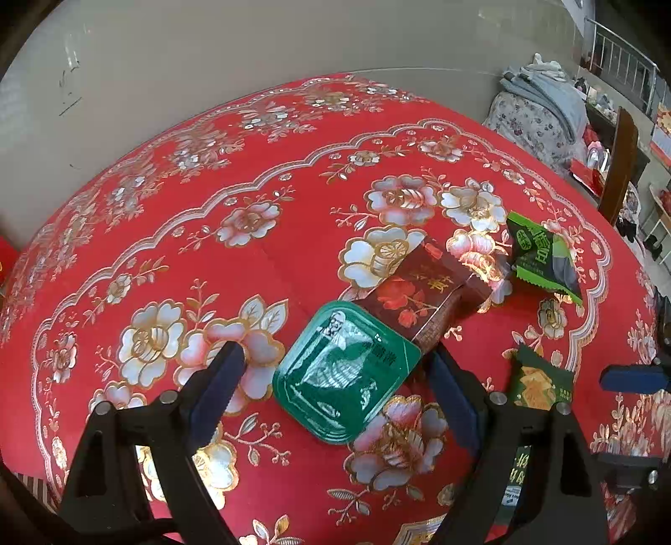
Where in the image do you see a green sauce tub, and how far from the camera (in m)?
(x=346, y=372), 0.089 metres
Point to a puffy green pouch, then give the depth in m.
(x=541, y=260), 0.112 metres
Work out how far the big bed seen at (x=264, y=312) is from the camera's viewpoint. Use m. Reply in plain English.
I can't see the big bed here.
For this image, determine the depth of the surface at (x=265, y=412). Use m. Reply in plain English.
Looking through the camera, the surface at (x=265, y=412) is about 0.103 metres away.
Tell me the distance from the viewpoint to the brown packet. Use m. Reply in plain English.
From the lens, the brown packet is about 0.110 metres away.
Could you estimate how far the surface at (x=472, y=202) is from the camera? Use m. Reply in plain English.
The camera is separated from the surface at (x=472, y=202) by 0.173 metres.
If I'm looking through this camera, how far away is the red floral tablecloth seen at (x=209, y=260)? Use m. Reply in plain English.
Looking through the camera, the red floral tablecloth seen at (x=209, y=260) is about 0.154 metres away.
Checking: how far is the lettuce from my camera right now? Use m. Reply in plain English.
I can't find the lettuce in this picture.
